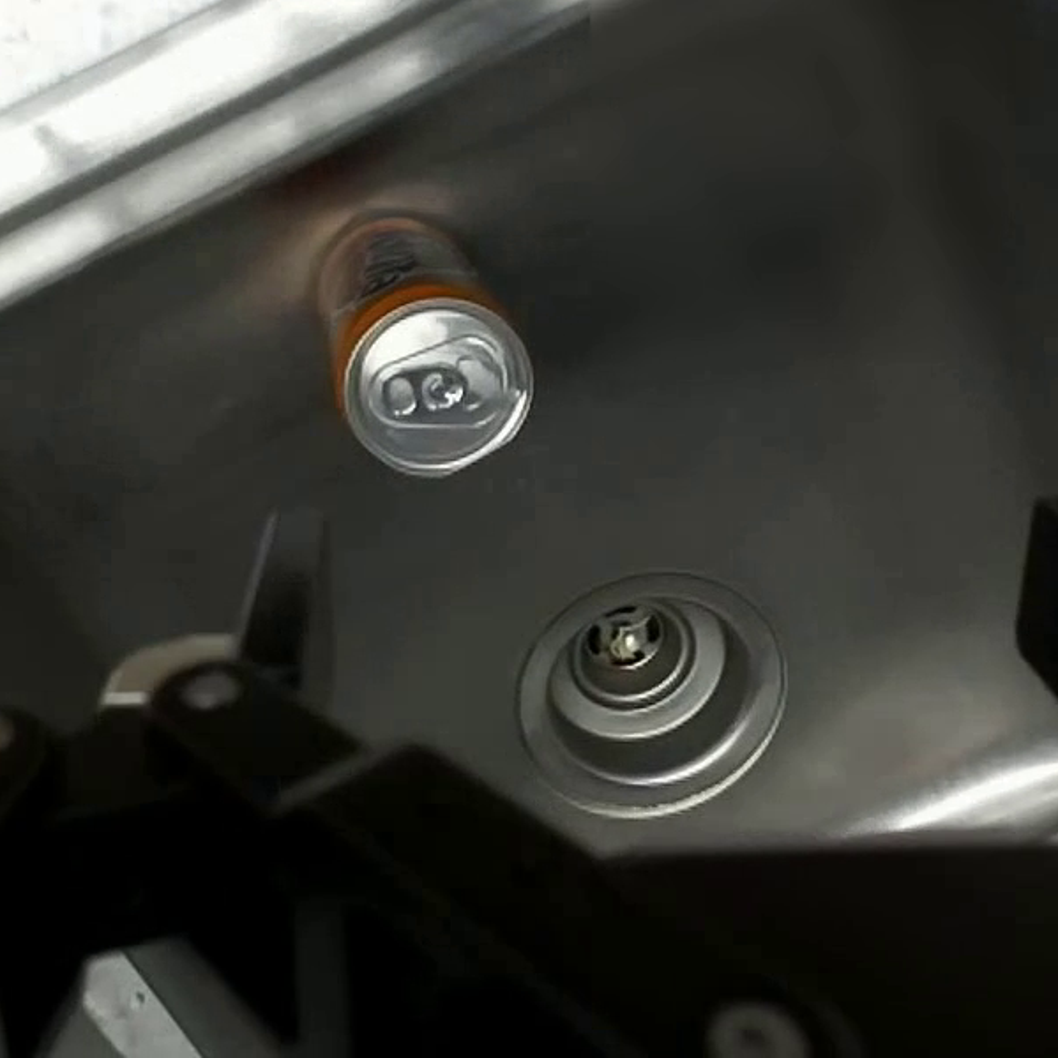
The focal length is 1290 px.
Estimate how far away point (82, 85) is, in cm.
30.1
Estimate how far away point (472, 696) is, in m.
0.535
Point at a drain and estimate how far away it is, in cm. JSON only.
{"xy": [654, 666], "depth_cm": 56.6}
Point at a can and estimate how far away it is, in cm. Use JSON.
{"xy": [426, 348], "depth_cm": 36.1}
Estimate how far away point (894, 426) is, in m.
0.504
